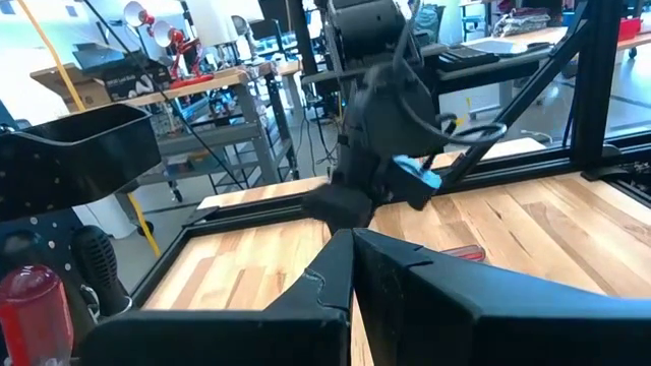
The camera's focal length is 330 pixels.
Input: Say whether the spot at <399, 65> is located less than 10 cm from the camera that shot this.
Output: No
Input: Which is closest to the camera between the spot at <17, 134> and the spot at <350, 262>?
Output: spot at <350, 262>
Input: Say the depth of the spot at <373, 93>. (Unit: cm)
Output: 26.1
